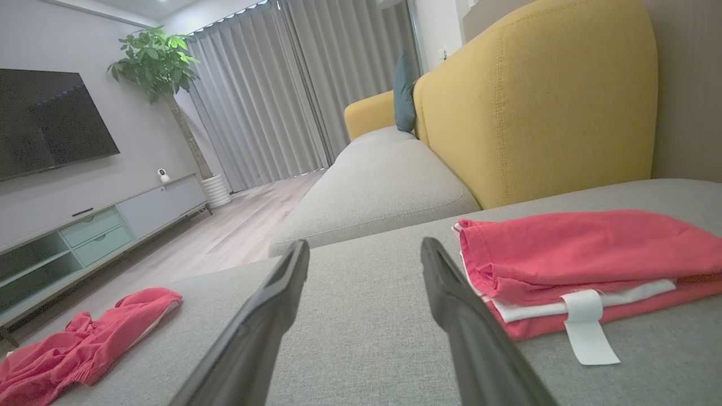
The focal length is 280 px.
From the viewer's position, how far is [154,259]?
2145mm

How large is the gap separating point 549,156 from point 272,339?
0.61m

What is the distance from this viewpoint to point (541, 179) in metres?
0.54

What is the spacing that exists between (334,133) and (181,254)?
2415mm

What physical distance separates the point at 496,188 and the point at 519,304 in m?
0.44

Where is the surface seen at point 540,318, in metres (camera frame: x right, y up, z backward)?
(0.137, -0.072, -0.211)

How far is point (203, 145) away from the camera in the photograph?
3679mm

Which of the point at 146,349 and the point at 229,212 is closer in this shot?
the point at 146,349

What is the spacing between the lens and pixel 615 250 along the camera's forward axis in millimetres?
236

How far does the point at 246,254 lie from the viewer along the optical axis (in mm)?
1667

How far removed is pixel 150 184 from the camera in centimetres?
279.5

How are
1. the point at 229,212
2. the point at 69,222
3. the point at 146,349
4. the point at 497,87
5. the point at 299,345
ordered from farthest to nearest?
1. the point at 229,212
2. the point at 69,222
3. the point at 497,87
4. the point at 146,349
5. the point at 299,345

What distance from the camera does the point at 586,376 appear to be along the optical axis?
0.18 metres

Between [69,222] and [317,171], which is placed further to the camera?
[317,171]

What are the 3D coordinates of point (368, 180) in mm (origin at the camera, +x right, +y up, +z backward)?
(21, 145, -895)

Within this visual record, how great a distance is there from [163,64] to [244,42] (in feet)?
3.34

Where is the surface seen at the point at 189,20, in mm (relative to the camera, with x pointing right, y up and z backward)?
(-2105, 2515, -3302)

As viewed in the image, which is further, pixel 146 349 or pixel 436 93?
pixel 436 93

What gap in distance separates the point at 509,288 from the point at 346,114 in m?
2.90

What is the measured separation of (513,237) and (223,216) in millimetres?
3050

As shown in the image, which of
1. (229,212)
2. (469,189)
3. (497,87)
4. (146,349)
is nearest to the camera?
(146,349)

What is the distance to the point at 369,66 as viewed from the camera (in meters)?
3.40

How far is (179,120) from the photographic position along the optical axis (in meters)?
3.18
